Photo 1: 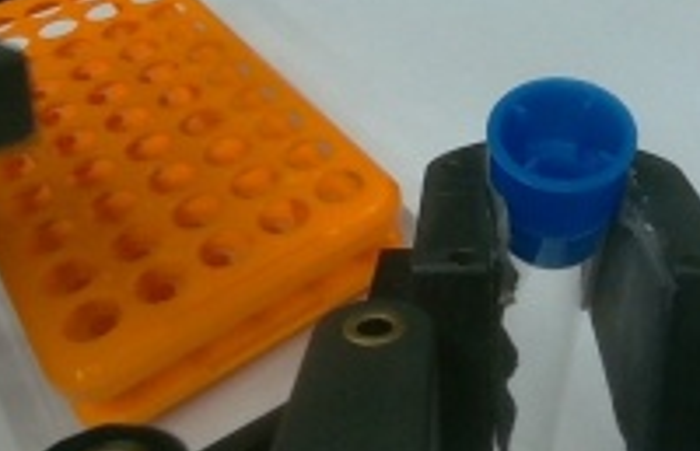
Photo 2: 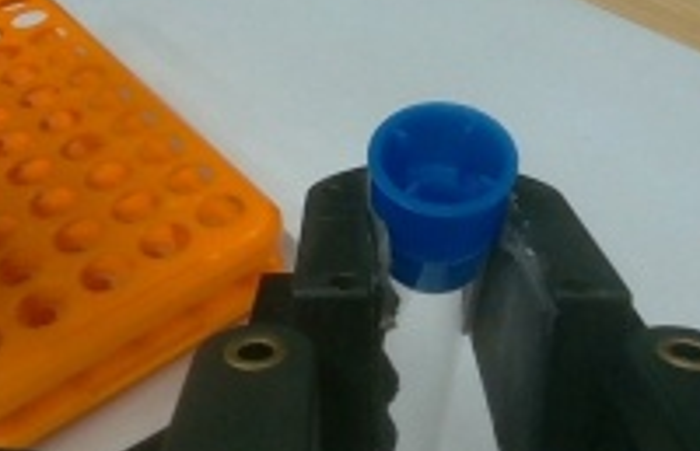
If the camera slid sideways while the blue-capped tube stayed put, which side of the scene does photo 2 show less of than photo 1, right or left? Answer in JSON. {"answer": "left"}
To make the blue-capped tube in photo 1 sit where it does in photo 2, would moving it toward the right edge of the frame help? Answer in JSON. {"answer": "no"}
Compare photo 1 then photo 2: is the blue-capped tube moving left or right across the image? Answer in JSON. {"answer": "left"}
